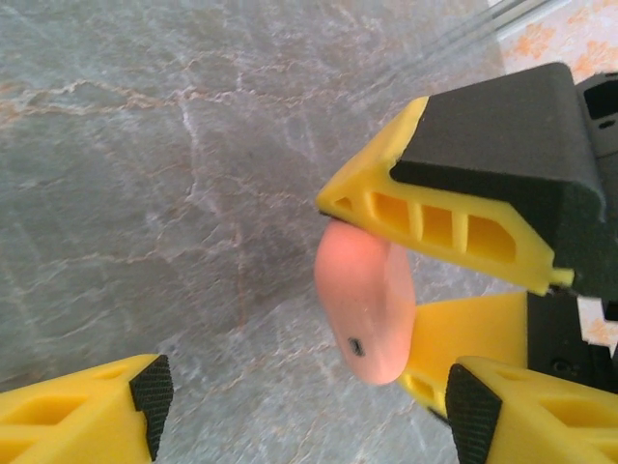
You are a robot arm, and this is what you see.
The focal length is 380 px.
Input: The pink case at pixel x=366, y=301 is how far from the camera? (Unit: cm) Answer in JSON.
Output: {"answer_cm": 10.2}
Input: Estimate the camera's range to point x=370, y=394. (Unit: cm) Answer in JSON.
Output: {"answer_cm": 18.8}
Input: what depth is point x=176, y=278 at
(Unit: cm) Answer in JSON.
Output: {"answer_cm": 13.2}
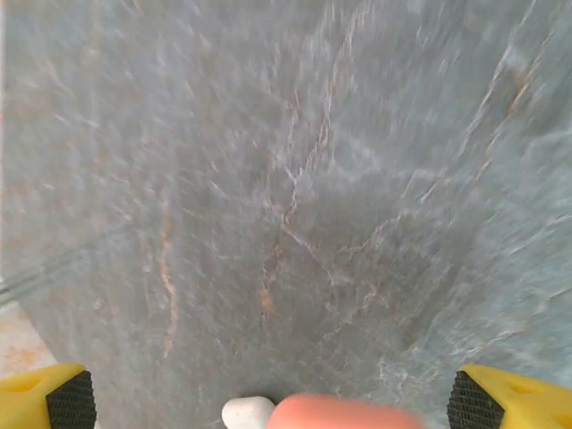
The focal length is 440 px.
Input: Point x=468, y=93 is how far from the camera? (Unit: cm) Answer in JSON.
Output: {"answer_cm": 16.6}
Input: Estimate the camera's range to point x=551, y=258. (Unit: cm) Answer in JSON.
Output: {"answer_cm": 16.8}
Input: what depth is point x=242, y=350 at
(Unit: cm) Answer in JSON.
Output: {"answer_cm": 32.7}
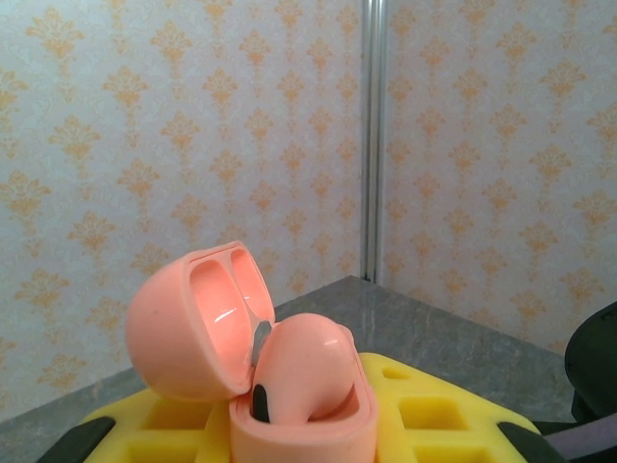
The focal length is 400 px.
Input: The seated earbud at pixel x=306, y=360 is how far from the camera? (Unit: cm) Answer in JSON.
Output: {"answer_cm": 5.9}
Input: Estimate the camera's range to the coral-pink charging case at pixel x=304, y=430. (Unit: cm) Answer in JSON.
Output: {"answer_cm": 5.2}
Input: what depth is point x=326, y=210 at
(Unit: cm) Answer in JSON.
Output: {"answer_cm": 83.2}
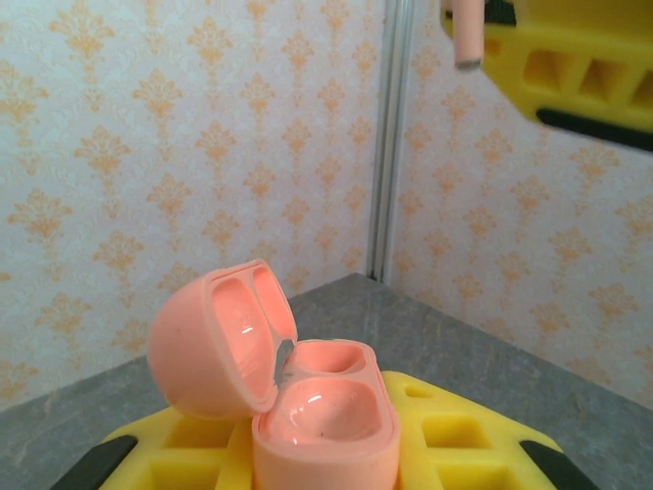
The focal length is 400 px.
Input: The open coral-pink charging case at pixel x=316, y=419 is how far from the camera? (Unit: cm) Answer in JSON.
Output: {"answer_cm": 6.5}
Input: Estimate the camera's range to point x=314, y=428. (Unit: cm) Answer in JSON.
Output: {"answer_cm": 6.4}
Input: what depth is point x=396, y=335 at
(Unit: cm) Answer in JSON.
Output: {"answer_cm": 63.0}
